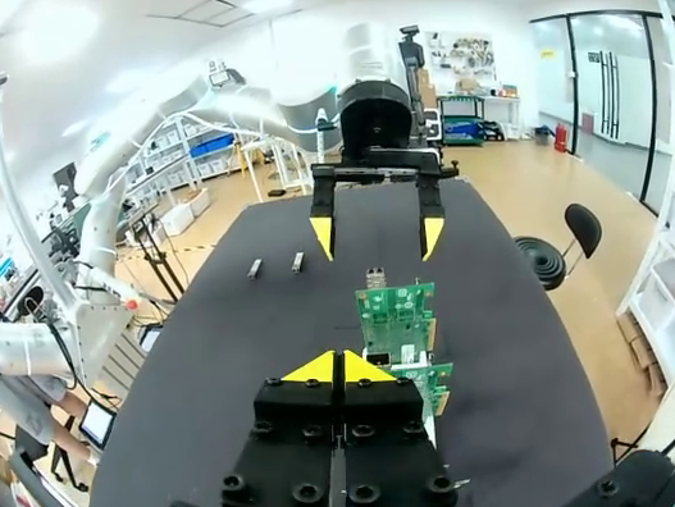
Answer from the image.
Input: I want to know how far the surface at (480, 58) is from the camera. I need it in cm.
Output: approximately 278.8 cm
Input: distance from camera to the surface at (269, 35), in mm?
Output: approximately 2711 mm
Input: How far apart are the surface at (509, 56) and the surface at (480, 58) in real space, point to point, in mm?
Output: approximately 540 mm
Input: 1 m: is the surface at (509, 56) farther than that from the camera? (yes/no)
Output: yes
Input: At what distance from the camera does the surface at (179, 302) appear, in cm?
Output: approximately 49.1 cm
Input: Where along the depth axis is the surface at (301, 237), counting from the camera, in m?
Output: approximately 0.596 m
